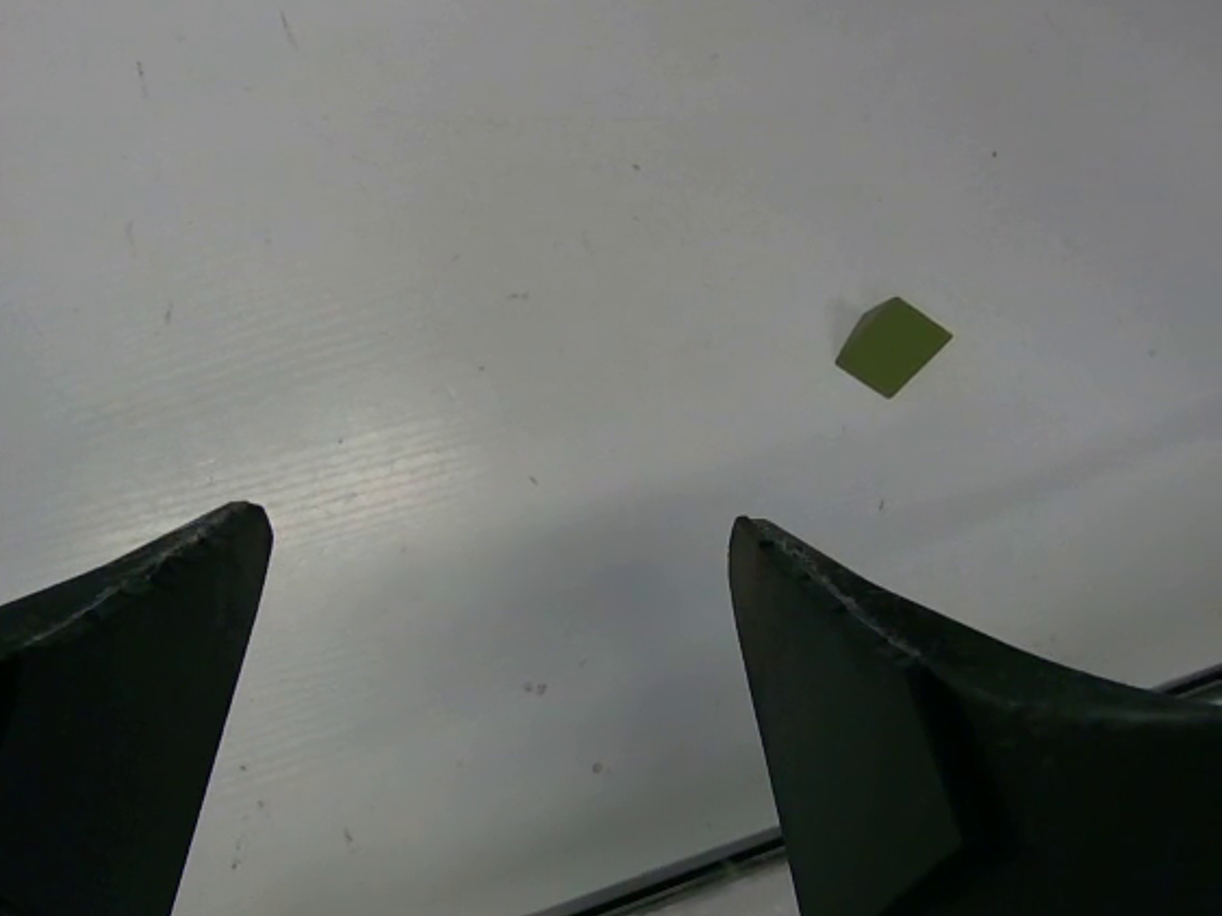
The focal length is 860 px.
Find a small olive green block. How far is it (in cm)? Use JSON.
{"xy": [897, 339], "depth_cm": 35.1}
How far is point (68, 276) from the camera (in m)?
0.342
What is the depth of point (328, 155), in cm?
35.7
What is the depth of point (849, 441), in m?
0.362
